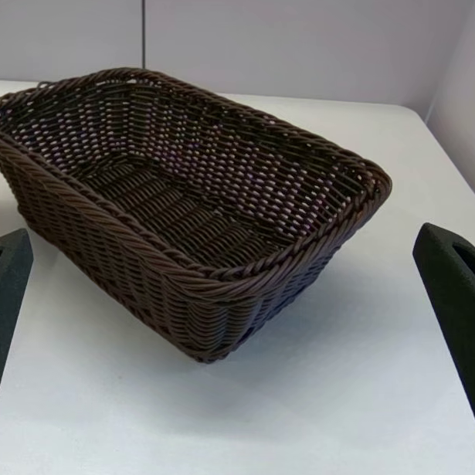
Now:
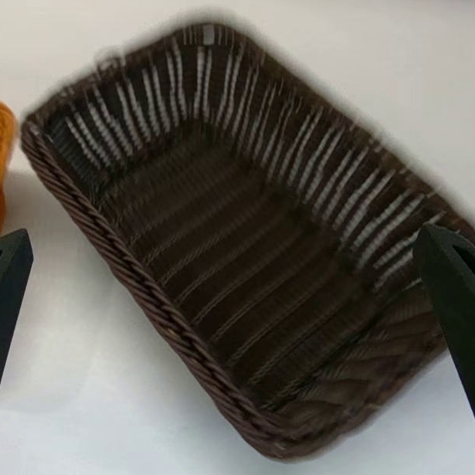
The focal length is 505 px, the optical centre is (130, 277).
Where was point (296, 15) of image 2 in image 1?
hidden
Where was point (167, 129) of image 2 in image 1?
[98, 156]
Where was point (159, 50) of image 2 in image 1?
[89, 80]
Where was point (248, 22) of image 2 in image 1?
hidden
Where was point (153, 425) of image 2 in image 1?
[104, 383]
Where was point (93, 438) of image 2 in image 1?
[35, 398]
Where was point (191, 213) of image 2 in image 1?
[127, 215]
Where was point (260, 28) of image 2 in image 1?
hidden
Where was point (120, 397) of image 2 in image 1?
[65, 360]
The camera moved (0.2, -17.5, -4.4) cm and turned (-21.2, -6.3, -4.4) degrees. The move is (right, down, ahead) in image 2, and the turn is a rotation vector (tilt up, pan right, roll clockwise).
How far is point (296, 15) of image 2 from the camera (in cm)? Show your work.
In image 1: hidden, so can't triangulate
Depth by eye ~ 63.2 cm
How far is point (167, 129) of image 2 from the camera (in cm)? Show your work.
In image 1: (98, 156)
Lens distortion: small
Without the rotation = (98, 156) rotated by (21.2, 6.3, 4.4) degrees = (173, -73)
Parallax in y = -73 - 129 = -202 px
Pixels from centre = -73 - 277 = -350 px
Depth = (focal length * move down - pixels from centre * move ahead) / parallax = (505 * (-17.5) - (-350) * (-4.4)) / (-202) = (-8837.5 - 1540) / (-202) = -10377.5 / (-202) = 51.4 cm
